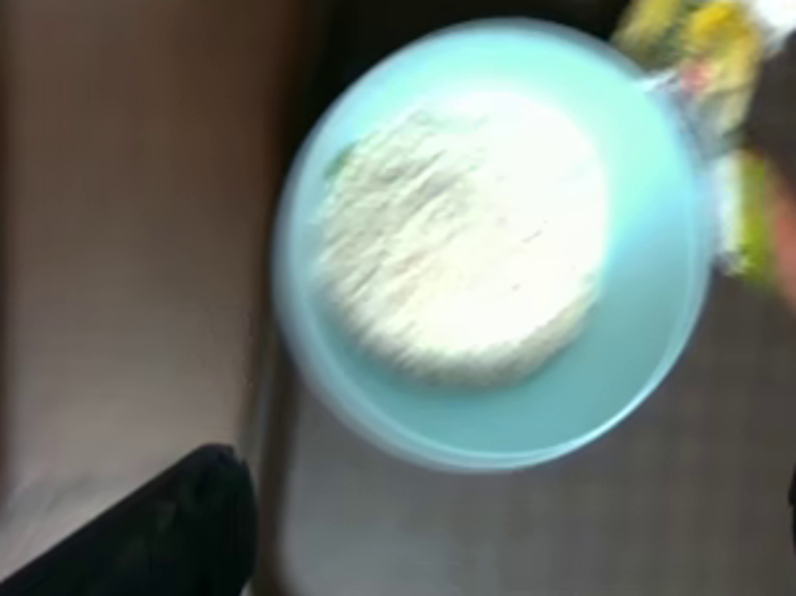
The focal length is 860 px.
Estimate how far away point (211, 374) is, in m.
0.253
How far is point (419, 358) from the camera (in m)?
0.256
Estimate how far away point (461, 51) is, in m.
0.236
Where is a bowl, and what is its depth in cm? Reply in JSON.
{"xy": [455, 426], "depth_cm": 24.3}
